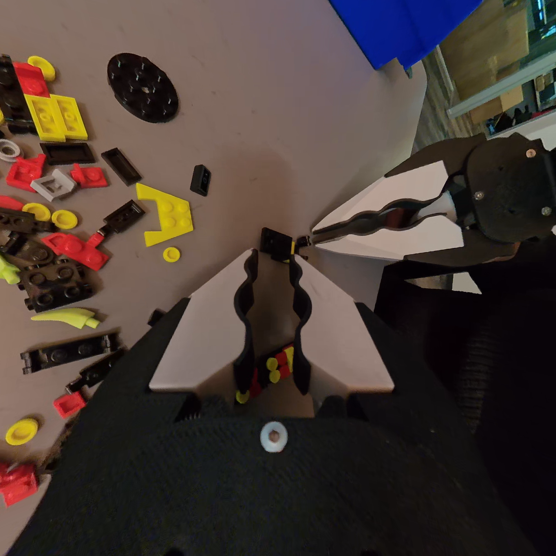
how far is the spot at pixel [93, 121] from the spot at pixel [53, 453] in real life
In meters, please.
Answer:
From the spot at pixel [53, 453] to the spot at pixel [93, 121] it is 0.141m.
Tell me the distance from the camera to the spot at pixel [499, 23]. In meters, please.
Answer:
The spot at pixel [499, 23] lies at roughly 2.913m from the camera.
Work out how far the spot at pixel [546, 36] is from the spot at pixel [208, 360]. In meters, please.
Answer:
The estimated distance from the spot at pixel [208, 360] to the spot at pixel [546, 36] is 5.701m.
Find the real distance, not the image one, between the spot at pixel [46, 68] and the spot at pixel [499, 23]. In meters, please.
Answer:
The distance of the spot at pixel [46, 68] from the spot at pixel [499, 23] is about 5.072m.
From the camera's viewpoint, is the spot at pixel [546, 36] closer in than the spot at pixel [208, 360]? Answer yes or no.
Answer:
no
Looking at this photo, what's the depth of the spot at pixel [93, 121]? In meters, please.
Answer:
The spot at pixel [93, 121] is at a depth of 0.108m.
